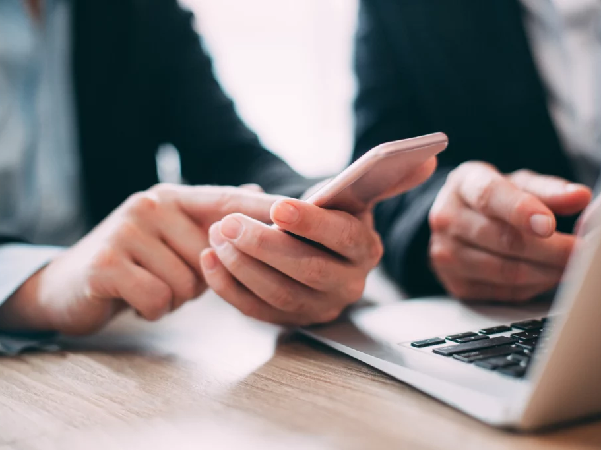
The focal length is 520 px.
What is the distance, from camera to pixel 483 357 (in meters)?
0.29

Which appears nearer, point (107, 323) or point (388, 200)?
point (107, 323)

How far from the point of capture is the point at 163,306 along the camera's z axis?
1.52ft

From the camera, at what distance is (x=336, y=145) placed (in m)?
2.39

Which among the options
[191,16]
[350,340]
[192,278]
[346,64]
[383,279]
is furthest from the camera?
[346,64]

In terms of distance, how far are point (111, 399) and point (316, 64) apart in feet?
7.34

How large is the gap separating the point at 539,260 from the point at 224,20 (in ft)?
6.55

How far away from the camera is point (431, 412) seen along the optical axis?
0.27 metres

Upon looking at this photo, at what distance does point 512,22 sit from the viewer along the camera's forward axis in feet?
2.68

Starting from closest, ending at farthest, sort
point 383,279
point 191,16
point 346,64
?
point 383,279, point 191,16, point 346,64

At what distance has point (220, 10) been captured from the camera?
219 centimetres

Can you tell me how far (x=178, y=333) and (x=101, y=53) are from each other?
0.57m

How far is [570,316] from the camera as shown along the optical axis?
21 centimetres

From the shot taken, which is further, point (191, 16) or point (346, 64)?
point (346, 64)

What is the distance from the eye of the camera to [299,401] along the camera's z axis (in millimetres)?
296

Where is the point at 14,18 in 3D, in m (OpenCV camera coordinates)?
(-0.45, -0.32, 0.82)

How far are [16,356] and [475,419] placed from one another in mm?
374

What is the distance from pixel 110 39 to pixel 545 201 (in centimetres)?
73

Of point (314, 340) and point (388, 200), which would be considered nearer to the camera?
point (314, 340)

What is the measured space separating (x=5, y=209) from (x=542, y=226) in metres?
0.77

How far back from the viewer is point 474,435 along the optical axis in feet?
0.77

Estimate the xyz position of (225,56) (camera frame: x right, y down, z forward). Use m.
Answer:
(-0.31, -0.71, 2.20)

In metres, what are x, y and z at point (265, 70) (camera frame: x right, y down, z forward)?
(-0.15, -0.66, 2.24)
